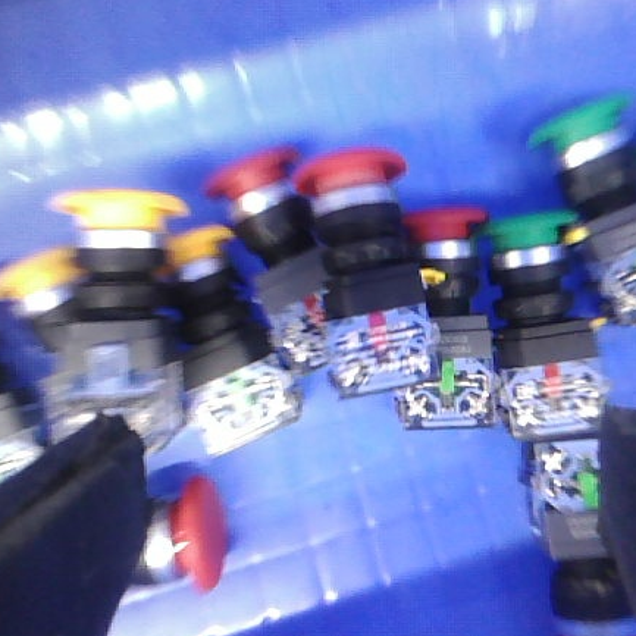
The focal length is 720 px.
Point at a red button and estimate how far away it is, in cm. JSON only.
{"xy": [354, 166], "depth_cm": 23.0}
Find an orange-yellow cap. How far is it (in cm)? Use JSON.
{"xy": [135, 210], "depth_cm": 21.7}
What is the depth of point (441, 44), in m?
0.284
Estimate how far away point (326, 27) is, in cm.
28.3
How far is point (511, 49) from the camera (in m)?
0.284
